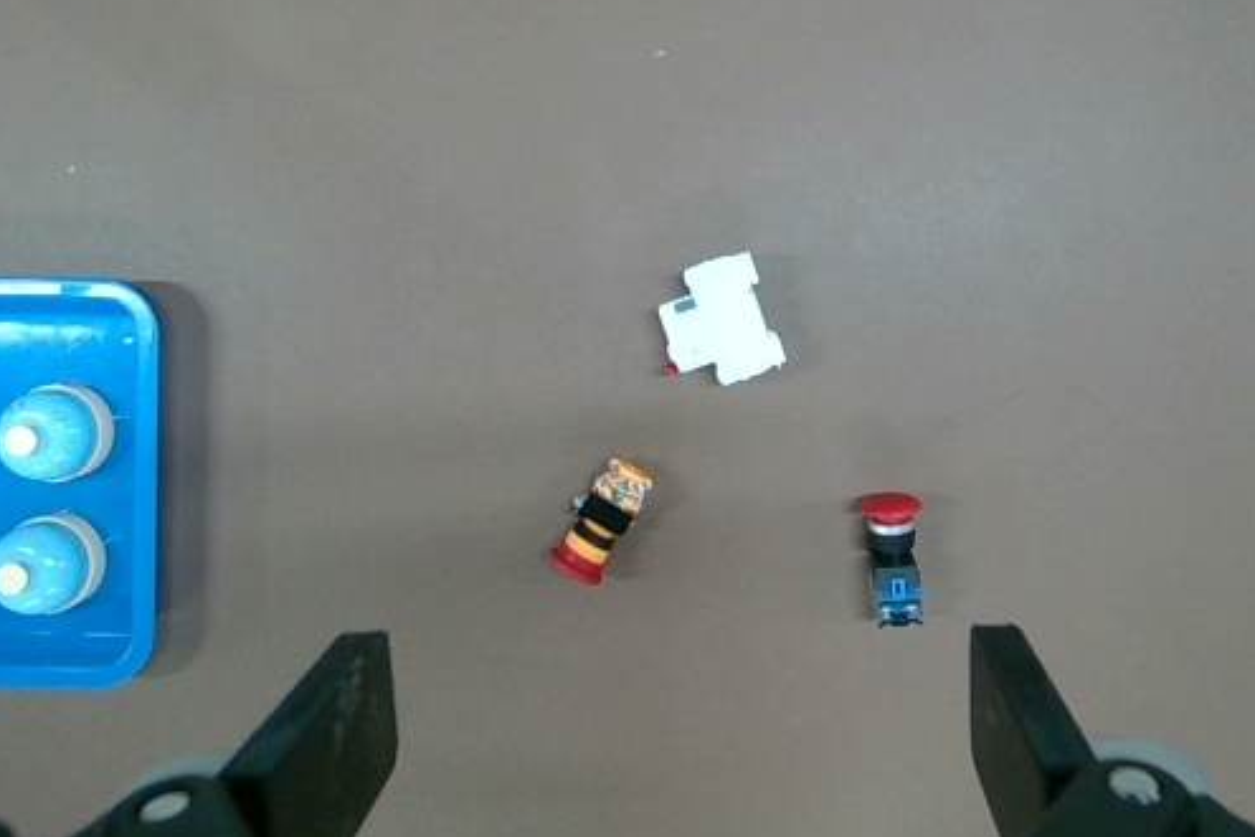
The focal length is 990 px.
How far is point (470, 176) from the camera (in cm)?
65.3
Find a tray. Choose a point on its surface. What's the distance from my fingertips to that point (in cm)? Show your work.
Where the fingertips would meet: at (681, 645), depth ≈ 16.4 cm
Tray: at (6, 336), depth ≈ 65.3 cm
Forward = object depth - fingertip depth = 65.3 - 16.4 = 48.9 cm
Right of the fingertips ≈ -48.7 cm
Down from the fingertips ≈ -2.7 cm
Straight-line distance = sqrt(forward^2 + right^2 + down^2) = sqrt(48.9^2 + (-48.7)^2 + (-2.7)^2) = 69.1 cm
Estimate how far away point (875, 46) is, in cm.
65.0
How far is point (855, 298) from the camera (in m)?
0.650
